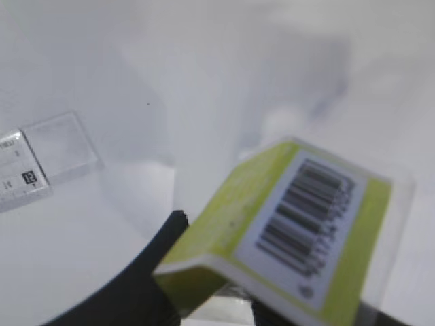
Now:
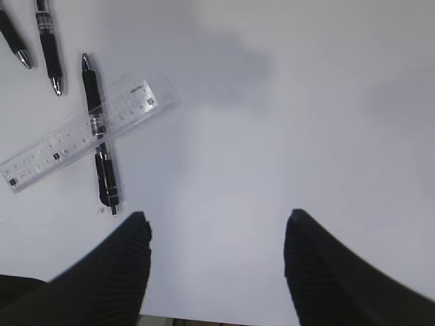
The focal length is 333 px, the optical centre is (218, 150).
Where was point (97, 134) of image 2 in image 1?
out of view
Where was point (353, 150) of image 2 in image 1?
[378, 276]
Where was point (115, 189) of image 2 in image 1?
out of view
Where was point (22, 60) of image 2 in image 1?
out of view
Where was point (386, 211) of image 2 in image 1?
out of view
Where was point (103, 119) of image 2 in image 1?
out of view
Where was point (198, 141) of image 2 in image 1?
[129, 238]
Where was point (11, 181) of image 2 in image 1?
out of view
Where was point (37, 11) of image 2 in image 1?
out of view
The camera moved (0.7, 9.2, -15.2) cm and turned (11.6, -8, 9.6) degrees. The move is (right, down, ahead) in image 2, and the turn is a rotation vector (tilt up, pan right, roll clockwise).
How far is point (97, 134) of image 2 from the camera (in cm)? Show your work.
Match in image 1: out of view, so can't triangulate
Depth: about 30.0 cm
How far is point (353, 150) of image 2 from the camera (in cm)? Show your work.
Match in image 1: (378, 276)
Lens distortion: small
Corrected for the turn = (378, 276) rotated by (-11.6, 8, -9.6) degrees = (490, 337)
Shift in y = 337 - 150 = 187 px
Pixels from centre = 337 - 150 = 187 px
Depth = (focal length * move down - pixels from centre * move ahead) / shift = (333 * 9.2 - 187 * (-15.2)) / 187 = (3063.6 - (-2842.4)) / 187 = 5906 / 187 = 31.6 cm
